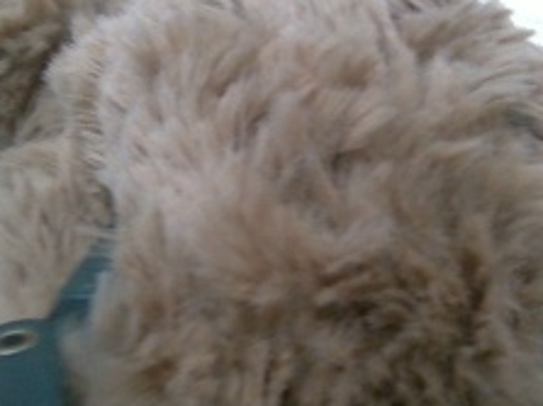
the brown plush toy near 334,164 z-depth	0.08 m.
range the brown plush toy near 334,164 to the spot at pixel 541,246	0.03 m.
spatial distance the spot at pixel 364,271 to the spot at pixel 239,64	0.04 m.
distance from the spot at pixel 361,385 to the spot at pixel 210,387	0.02 m.
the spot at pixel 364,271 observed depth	0.07 m.
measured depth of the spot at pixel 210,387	0.06 m.
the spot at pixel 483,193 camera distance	0.07 m.
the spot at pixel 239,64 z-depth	0.08 m.
